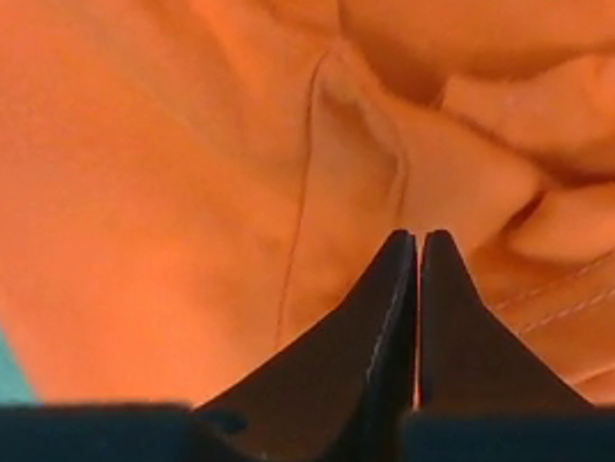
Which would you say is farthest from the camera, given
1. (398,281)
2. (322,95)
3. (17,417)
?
(322,95)

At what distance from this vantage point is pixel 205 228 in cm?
18.4

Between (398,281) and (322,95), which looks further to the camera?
(322,95)

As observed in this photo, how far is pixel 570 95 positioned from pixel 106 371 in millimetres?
113

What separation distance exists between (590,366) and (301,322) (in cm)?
5.8

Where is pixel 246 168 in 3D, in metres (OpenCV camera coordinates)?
(-0.011, -0.012, 0.175)

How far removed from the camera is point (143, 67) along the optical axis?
16.3 cm

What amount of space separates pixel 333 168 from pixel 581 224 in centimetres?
4.8

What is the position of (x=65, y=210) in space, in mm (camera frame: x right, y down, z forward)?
(-46, -4, 184)

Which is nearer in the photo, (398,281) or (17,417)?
(17,417)

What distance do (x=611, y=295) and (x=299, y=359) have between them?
0.094 metres

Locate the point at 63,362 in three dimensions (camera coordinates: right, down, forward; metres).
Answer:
(-0.050, 0.027, 0.204)

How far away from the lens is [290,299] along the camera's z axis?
19.0 cm

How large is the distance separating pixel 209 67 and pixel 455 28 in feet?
0.151

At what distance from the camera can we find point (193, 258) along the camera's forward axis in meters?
0.187

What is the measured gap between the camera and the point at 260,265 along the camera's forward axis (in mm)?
188

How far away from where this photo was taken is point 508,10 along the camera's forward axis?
165mm

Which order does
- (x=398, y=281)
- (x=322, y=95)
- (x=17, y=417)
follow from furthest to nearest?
1. (x=322, y=95)
2. (x=398, y=281)
3. (x=17, y=417)

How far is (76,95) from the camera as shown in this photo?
170mm

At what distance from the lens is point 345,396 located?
8.6 cm

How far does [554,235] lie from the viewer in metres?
0.172

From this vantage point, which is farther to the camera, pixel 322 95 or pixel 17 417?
pixel 322 95

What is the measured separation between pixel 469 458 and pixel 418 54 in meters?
0.139
